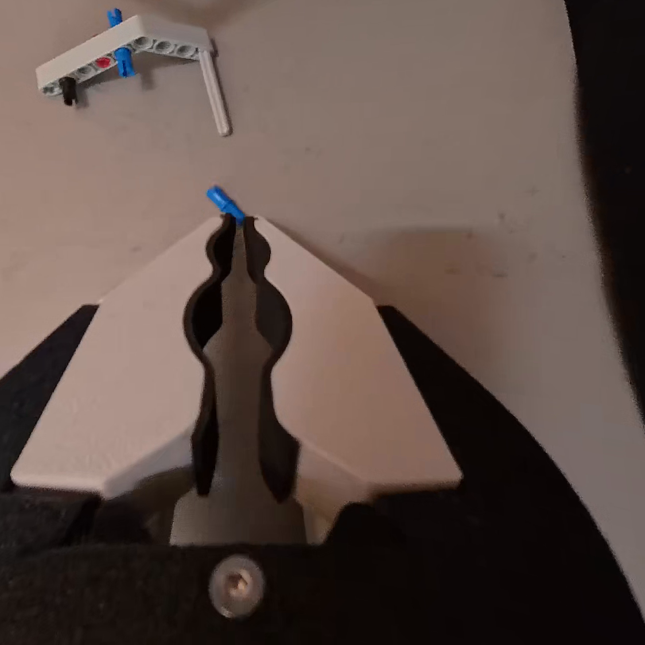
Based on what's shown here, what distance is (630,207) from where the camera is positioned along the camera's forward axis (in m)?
0.16

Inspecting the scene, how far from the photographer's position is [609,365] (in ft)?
0.55

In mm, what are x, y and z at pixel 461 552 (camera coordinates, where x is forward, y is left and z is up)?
(64, -16, -27)

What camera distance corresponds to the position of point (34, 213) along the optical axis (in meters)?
0.14

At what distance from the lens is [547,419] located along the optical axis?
0.535 feet

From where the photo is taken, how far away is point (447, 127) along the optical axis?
0.17 metres

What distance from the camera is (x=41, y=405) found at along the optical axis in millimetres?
70

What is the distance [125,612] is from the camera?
0.05 meters

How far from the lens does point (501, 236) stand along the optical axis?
0.546 ft

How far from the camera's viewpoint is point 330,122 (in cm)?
16.1
